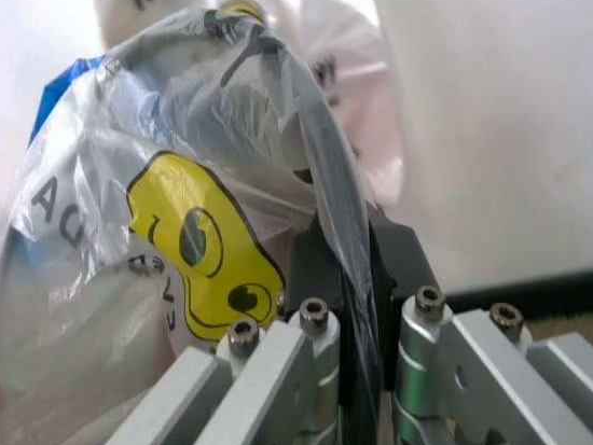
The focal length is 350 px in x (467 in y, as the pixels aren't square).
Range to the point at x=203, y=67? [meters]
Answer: 0.135 meters
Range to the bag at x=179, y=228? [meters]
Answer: 0.142 meters
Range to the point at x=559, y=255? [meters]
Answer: 0.404 meters
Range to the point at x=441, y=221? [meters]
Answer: 0.419 meters
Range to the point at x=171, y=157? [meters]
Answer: 0.145 meters
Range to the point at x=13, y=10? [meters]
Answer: 0.447 meters
